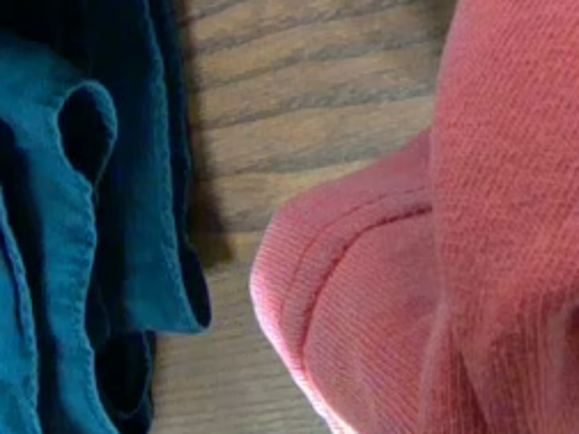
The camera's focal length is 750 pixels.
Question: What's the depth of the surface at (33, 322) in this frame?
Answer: 19.5 centimetres

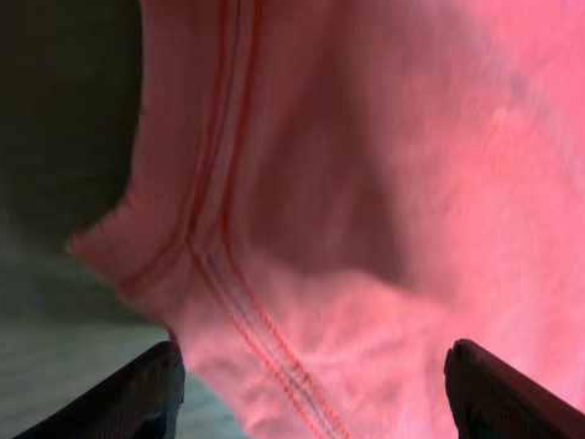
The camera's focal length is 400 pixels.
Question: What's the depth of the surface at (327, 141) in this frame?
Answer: 10.2 centimetres

